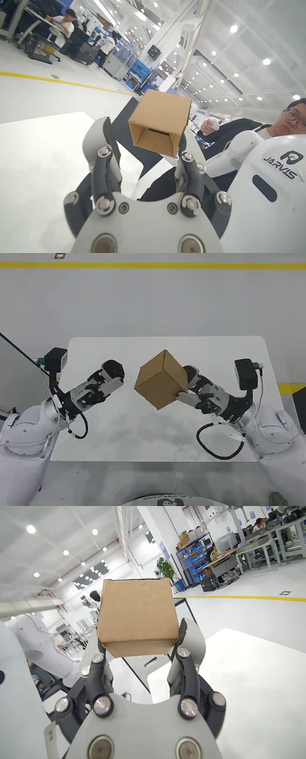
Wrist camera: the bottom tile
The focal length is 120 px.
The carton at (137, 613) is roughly 7.9 cm across.
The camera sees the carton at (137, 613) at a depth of 11.9 cm.
